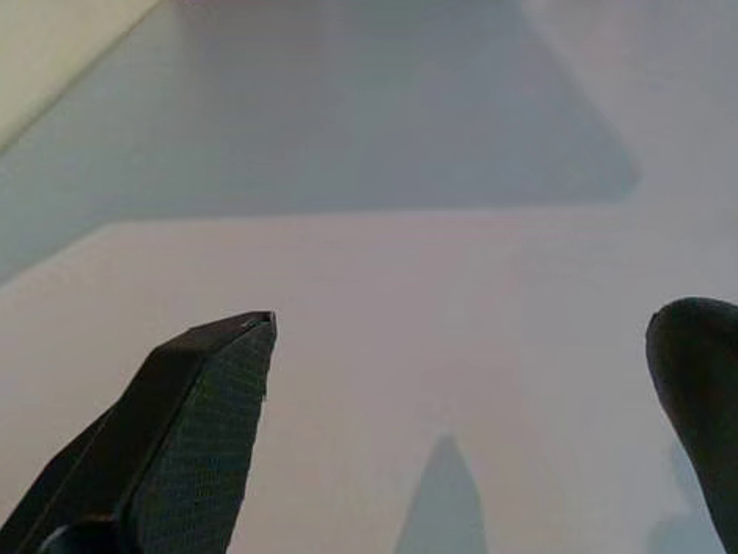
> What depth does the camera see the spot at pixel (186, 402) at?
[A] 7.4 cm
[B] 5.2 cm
A
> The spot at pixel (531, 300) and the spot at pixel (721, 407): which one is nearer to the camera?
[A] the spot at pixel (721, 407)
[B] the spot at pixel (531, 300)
A
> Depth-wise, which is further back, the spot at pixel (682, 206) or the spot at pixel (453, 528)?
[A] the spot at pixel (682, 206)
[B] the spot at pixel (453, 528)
A
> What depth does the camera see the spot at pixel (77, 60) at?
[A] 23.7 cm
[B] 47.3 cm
B
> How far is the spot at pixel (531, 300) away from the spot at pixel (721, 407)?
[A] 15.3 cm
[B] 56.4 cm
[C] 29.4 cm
A
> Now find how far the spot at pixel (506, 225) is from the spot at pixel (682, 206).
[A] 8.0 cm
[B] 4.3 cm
A
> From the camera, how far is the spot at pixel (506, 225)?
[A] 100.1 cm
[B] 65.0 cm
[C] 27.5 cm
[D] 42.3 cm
C
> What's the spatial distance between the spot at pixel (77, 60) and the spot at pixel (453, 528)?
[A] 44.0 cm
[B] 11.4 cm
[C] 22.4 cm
A
